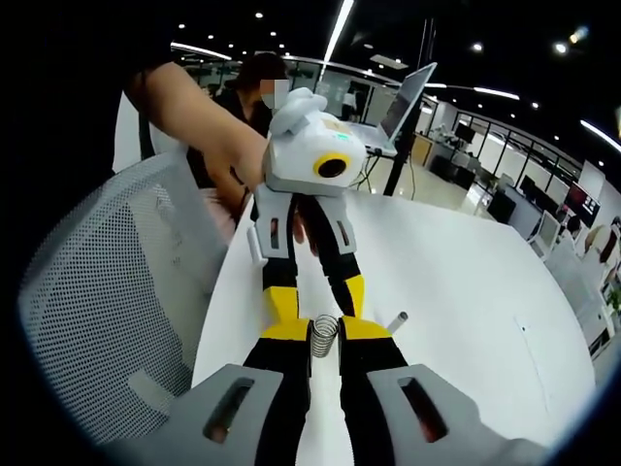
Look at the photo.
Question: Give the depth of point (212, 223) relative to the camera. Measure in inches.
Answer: 11.3

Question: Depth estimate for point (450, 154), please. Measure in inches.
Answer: 155.2

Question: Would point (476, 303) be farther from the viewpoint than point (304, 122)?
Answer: yes

